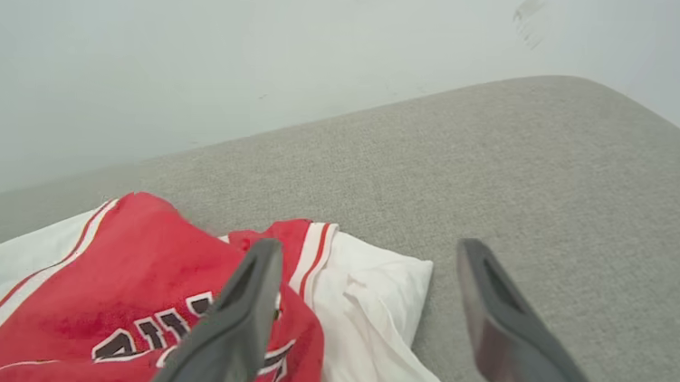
- additional distance the spot at pixel (628, 140) beyond the spot at pixel (203, 260): 8.6 centimetres
- the spot at pixel (339, 178) ↔ the spot at pixel (179, 206) distance: 12.4 centimetres
- the spot at pixel (540, 210)-the spot at pixel (211, 167) closer to camera: The spot at pixel (540, 210)
- range to the spot at pixel (179, 206): 34.5 centimetres
- farther object (the spot at pixel (339, 178) | the spot at pixel (635, 307)): The spot at pixel (339, 178)
- est. distance the spot at pixel (211, 167) to the spot at pixel (635, 307): 33.1 centimetres
